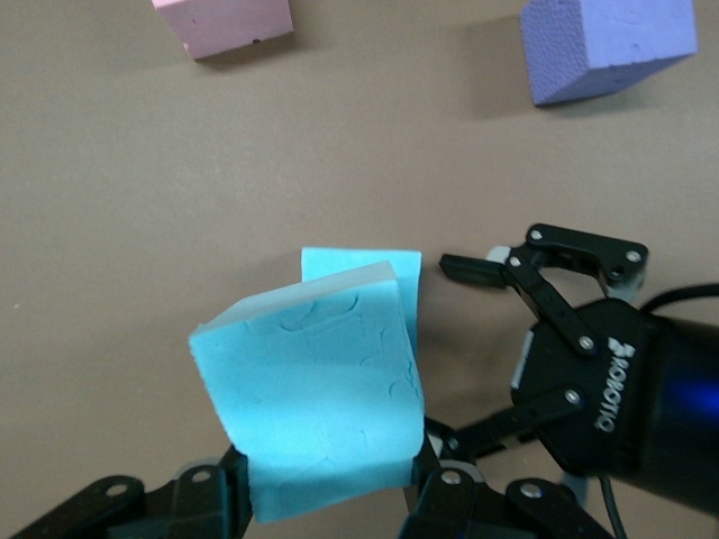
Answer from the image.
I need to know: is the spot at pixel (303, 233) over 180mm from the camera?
Yes.

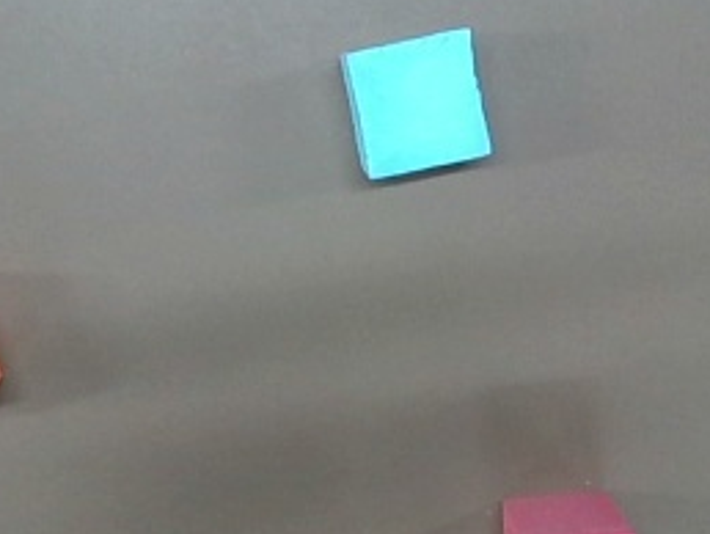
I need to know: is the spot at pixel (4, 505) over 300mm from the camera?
Yes.

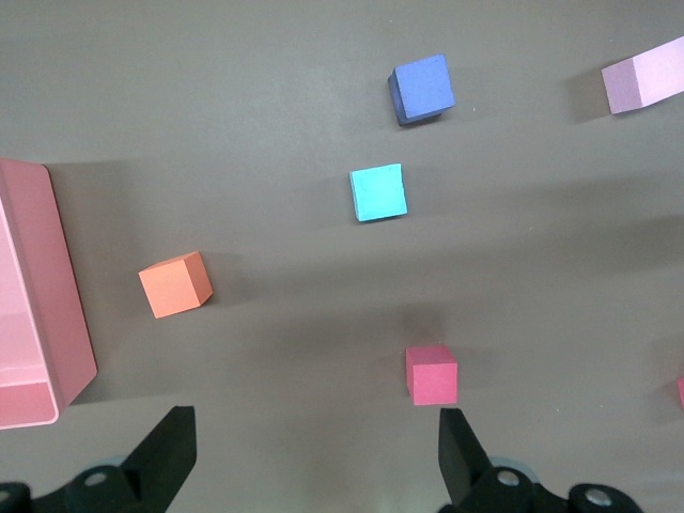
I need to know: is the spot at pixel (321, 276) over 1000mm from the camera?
No.

